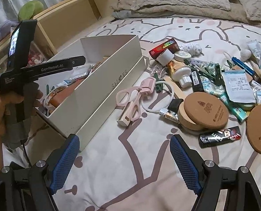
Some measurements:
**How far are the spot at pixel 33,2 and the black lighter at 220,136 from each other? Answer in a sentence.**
As the crow flies, the spot at pixel 33,2 to the black lighter at 220,136 is 873 mm.

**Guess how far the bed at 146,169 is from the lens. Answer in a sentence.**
The image puts the bed at 146,169 at a depth of 211 mm.

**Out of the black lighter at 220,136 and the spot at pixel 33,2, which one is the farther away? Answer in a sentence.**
Between the spot at pixel 33,2 and the black lighter at 220,136, the one that lies farther from the camera is the spot at pixel 33,2.

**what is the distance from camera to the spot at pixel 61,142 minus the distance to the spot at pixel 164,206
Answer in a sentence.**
Depth-wise, the spot at pixel 61,142 exceeds the spot at pixel 164,206 by 137 mm.

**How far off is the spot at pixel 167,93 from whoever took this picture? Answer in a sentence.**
The estimated depth of the spot at pixel 167,93 from the camera is 318 mm.

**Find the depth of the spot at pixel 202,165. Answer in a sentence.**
The distance between the camera and the spot at pixel 202,165 comes out to 66 mm.

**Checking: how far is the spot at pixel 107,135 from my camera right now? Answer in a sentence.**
In camera coordinates, the spot at pixel 107,135 has a depth of 284 mm.

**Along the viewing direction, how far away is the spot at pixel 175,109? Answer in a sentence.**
The distance between the lens and the spot at pixel 175,109 is 258 mm.

